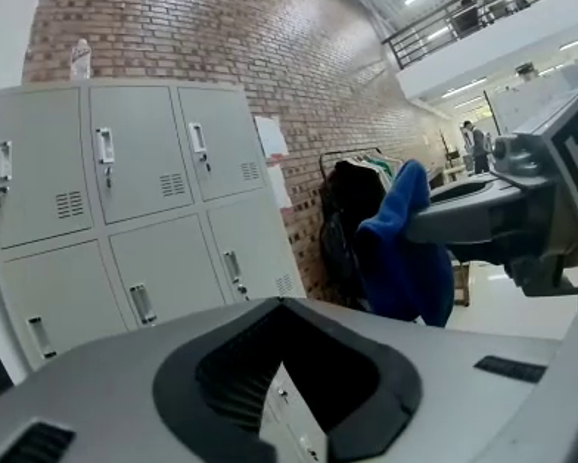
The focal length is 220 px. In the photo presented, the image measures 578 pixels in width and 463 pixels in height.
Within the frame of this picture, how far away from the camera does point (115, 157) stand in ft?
1.650

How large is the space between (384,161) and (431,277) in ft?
5.622

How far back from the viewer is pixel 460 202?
0.146 metres

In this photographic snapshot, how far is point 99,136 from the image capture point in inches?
18.44

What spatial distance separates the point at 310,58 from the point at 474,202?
241.3 cm

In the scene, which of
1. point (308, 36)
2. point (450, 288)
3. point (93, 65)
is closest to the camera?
point (450, 288)

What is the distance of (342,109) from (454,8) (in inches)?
172.90

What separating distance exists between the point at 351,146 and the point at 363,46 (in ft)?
8.222

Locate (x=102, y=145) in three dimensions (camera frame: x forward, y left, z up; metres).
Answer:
(0.476, 0.523, 0.216)

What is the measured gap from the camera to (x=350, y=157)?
5.916 ft

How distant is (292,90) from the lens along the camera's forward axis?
1596mm

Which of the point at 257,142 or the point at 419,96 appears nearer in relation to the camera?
the point at 257,142

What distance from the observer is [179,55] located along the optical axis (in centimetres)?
98.6

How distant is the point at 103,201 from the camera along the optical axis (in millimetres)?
487

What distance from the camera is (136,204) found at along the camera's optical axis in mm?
544

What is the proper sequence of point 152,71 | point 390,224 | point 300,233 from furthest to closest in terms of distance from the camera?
1. point 300,233
2. point 152,71
3. point 390,224

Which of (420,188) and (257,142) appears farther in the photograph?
(257,142)

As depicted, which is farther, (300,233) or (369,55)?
(369,55)

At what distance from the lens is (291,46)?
1644 millimetres

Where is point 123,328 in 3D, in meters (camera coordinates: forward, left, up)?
(0.502, 0.428, -0.273)

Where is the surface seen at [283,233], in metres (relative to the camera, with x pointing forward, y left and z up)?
(0.879, 0.020, -0.009)

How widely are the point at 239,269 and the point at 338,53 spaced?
2.921 metres

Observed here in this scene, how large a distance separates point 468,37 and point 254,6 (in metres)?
4.501
